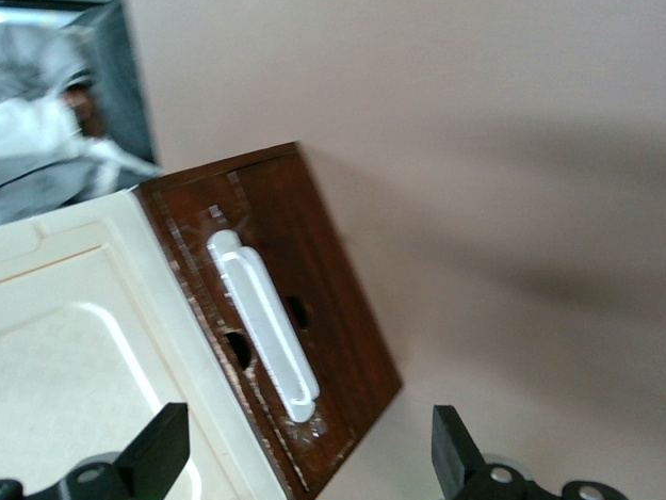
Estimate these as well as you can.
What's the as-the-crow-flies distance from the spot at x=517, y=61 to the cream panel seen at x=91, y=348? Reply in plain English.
They're about 404 millimetres apart.
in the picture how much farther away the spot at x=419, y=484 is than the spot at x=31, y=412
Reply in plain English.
Looks like 364 millimetres.
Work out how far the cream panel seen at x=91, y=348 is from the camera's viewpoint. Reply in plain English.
Roughly 314 millimetres.
